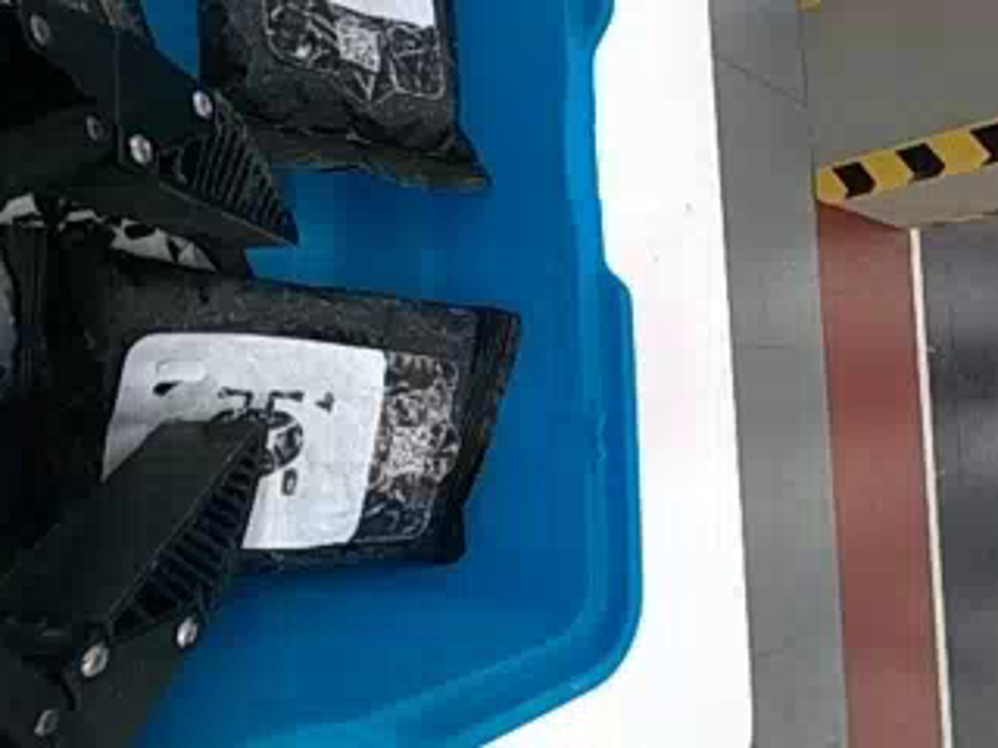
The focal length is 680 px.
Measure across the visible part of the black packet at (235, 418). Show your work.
Real size ≈ 12.8 cm
Edges: (9, 390), (486, 451)
Size in the image = sqrt((486 - 9)^2 + (451 - 390)^2) = 481 px
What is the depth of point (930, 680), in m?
2.454
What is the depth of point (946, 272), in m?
2.896
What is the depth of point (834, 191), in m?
2.117
